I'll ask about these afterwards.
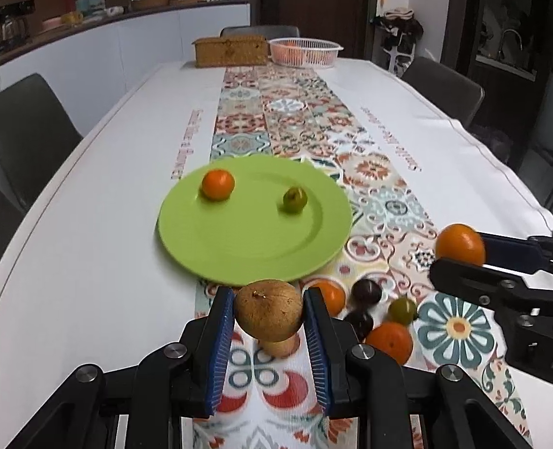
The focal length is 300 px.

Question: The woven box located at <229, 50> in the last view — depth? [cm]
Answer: 90

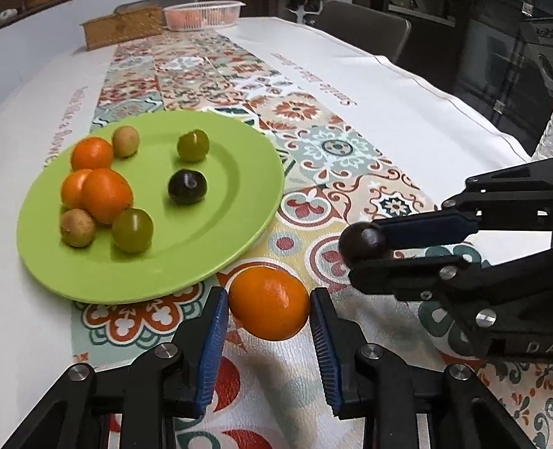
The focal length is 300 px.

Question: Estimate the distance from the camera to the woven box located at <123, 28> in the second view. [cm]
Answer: 68

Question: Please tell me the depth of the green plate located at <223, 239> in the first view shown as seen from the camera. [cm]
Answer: 32

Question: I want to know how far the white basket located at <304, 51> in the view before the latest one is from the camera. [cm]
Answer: 90

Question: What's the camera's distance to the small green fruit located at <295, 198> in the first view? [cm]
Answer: 34

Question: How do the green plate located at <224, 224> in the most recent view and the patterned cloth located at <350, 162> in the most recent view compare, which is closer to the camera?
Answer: green plate

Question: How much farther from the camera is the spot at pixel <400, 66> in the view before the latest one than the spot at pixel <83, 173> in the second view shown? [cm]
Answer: 168

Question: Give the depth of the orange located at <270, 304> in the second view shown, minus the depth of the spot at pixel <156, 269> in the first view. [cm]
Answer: -18

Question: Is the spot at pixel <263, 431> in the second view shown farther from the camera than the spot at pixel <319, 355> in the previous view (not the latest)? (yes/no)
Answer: yes

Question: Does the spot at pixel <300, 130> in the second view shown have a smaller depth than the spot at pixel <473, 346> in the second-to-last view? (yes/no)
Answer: no

